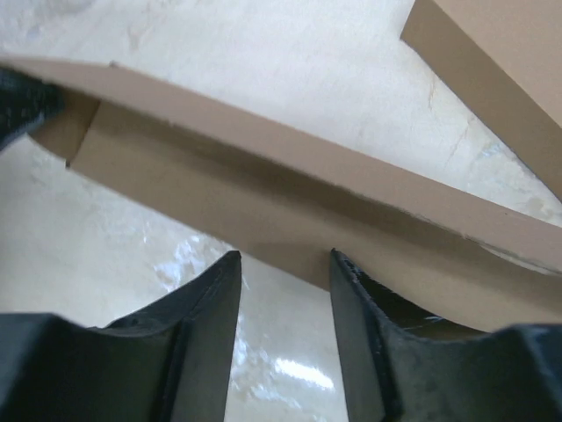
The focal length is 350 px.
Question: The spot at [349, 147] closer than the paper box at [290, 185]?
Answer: no

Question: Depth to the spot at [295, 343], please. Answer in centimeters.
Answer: 32cm

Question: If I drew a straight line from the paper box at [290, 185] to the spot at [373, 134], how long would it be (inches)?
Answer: 9in

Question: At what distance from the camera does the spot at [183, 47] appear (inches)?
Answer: 15in

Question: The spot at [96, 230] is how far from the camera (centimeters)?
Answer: 36cm

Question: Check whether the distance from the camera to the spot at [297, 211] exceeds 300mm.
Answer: no

